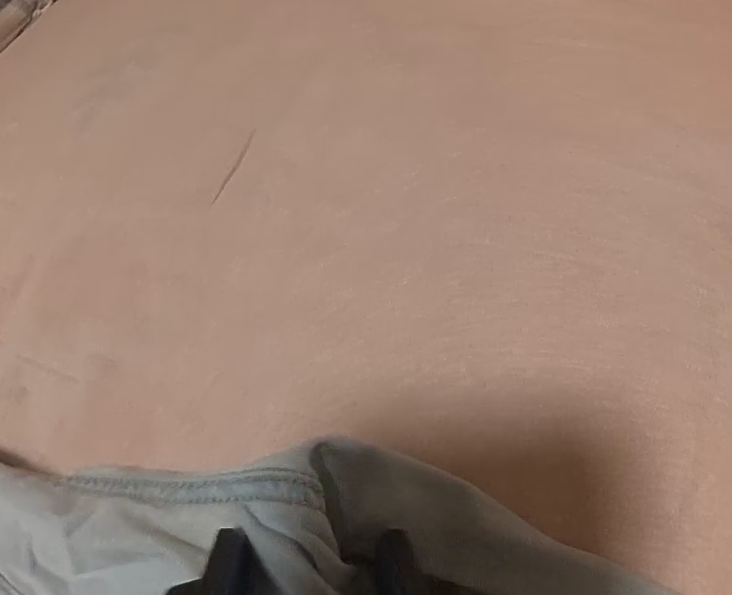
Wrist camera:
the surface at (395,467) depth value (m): 0.114
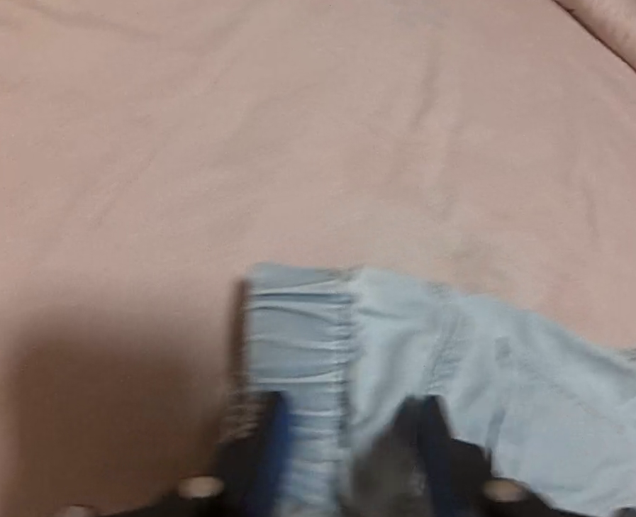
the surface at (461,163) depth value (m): 0.229
